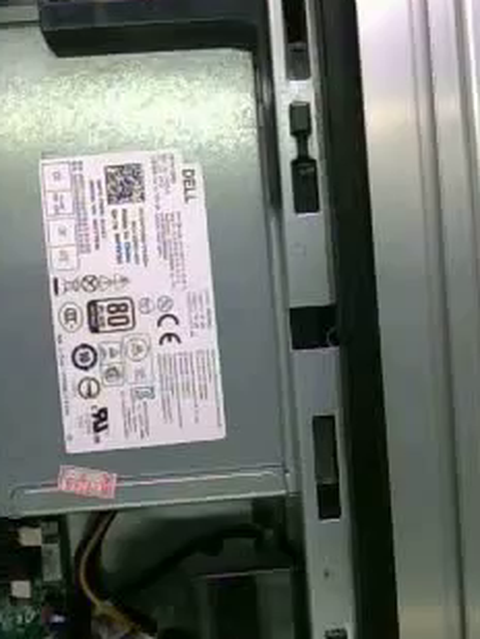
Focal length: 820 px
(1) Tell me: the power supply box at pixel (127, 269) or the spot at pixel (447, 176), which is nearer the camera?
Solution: The power supply box at pixel (127, 269)
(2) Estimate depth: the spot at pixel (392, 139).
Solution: 0.379 metres
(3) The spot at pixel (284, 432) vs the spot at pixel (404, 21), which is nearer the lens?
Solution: The spot at pixel (284, 432)
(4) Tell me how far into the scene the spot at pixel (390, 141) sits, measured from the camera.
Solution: 0.379 metres
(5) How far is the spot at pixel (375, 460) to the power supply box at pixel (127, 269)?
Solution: 0.081 metres
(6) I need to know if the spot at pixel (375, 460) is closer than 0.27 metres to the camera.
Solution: Yes
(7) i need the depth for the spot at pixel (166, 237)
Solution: 0.215 metres
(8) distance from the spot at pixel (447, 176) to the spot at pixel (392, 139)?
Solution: 0.031 metres
